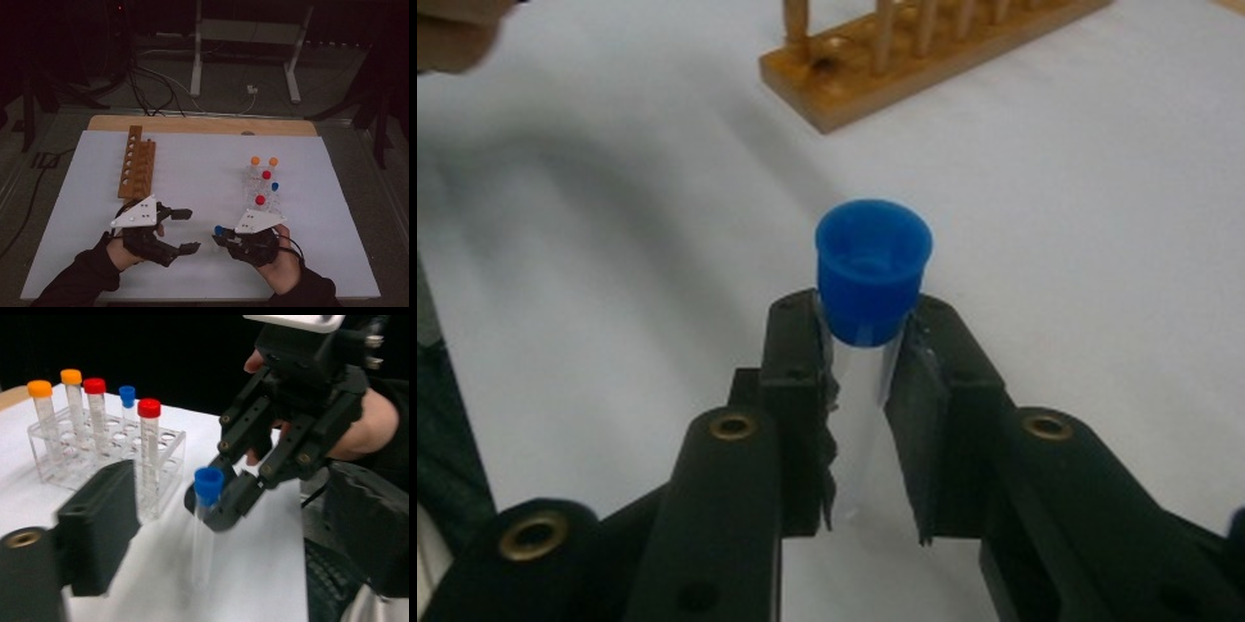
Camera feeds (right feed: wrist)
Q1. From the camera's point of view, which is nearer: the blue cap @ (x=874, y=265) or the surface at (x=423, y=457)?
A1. the blue cap @ (x=874, y=265)

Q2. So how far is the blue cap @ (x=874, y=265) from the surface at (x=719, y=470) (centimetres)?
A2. 3.1 cm

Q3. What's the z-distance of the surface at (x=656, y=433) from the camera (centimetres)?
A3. 20.8 cm

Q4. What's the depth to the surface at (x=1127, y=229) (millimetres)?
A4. 269 mm

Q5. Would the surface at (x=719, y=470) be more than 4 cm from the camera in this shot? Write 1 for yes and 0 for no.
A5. 1

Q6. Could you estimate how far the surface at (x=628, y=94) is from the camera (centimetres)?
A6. 33.1 cm

